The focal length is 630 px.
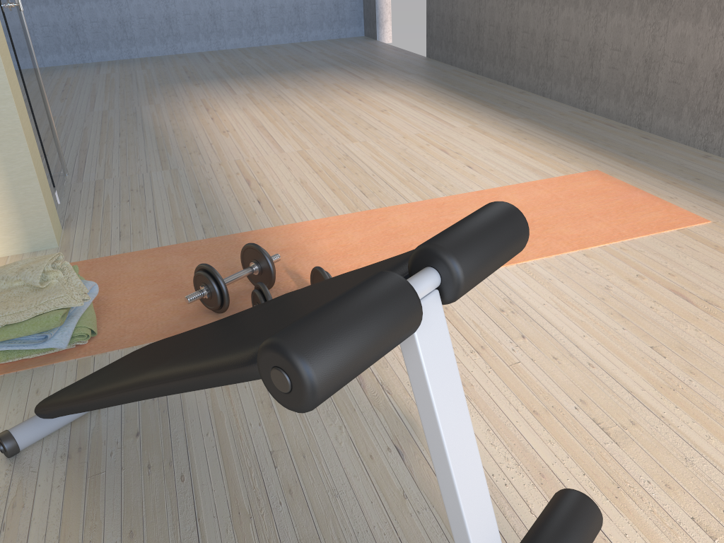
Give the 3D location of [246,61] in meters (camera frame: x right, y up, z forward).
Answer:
(-1.22, 2.22, 6.62)

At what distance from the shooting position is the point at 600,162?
3.23 m

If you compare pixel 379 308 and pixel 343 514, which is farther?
pixel 343 514

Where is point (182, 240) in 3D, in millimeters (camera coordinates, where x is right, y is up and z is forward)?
(-749, 129, 2621)

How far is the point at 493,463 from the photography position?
56.7 inches

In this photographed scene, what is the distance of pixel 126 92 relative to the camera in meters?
5.45

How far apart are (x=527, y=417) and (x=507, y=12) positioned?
4.06 meters

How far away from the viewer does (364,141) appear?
3.79 meters

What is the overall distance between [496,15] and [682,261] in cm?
336

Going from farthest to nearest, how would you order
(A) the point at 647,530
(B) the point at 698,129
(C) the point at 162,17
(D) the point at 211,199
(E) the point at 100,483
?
(C) the point at 162,17 → (B) the point at 698,129 → (D) the point at 211,199 → (E) the point at 100,483 → (A) the point at 647,530

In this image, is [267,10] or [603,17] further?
[267,10]

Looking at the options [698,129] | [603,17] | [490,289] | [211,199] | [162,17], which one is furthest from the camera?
[162,17]

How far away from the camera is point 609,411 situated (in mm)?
1575

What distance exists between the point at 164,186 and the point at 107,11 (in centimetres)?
471

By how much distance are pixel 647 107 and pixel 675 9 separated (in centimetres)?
54

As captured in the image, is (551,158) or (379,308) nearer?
(379,308)

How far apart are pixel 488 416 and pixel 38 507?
1065mm

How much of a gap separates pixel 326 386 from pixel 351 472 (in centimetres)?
92

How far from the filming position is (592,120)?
3.95 metres

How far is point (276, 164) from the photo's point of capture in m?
3.47

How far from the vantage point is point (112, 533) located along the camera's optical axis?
1316 mm

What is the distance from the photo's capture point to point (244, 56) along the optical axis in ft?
22.7

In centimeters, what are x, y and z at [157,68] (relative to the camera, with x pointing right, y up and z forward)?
(-211, 208, 645)
